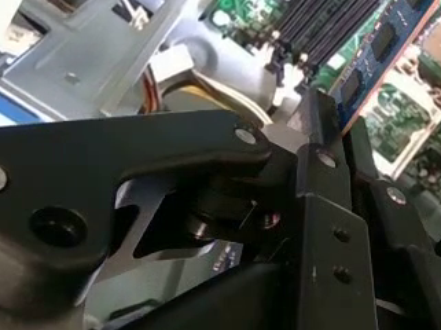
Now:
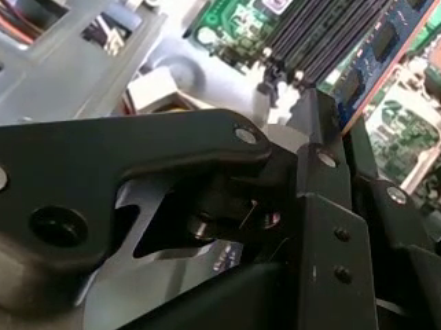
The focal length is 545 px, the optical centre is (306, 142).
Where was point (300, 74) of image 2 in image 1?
[304, 57]
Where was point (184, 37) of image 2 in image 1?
[200, 20]
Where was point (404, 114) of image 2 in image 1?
[399, 97]
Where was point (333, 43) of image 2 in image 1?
[335, 28]
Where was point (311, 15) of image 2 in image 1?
[316, 3]
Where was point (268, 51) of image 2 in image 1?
[276, 34]
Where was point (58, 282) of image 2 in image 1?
on the gripper
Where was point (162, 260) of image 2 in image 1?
on the gripper
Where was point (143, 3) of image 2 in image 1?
out of view
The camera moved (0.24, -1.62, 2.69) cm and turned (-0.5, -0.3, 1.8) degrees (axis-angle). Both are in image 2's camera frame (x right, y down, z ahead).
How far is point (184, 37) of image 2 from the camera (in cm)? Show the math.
Match in image 1: (200, 20)
Lens distortion: small
With the camera's turn undone = (200, 20) rotated by (0.5, 0.3, -1.8) degrees = (199, 18)
Shift in y = 18 - 37 = -19 px
Pixels from centre = 18 - 142 = -124 px
Depth = (focal length * move down - pixels from centre * move ahead) / shift = (545 * (-1.62) - (-124) * 2.69) / (-19) = (-882.9 - (-333.56)) / (-19) = -549.34 / (-19) = 28.9 cm
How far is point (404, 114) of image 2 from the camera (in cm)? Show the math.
Match in image 1: (399, 97)
Lens distortion: small
With the camera's turn undone = (399, 97) rotated by (0.5, 0.3, -1.8) degrees = (400, 89)
Shift in y = 89 - 114 = -25 px
Pixels from centre = 89 - 142 = -53 px
Depth = (focal length * move down - pixels from centre * move ahead) / shift = (545 * (-1.62) - (-53) * 2.69) / (-25) = (-882.9 - (-142.57)) / (-25) = -740.33 / (-25) = 29.6 cm
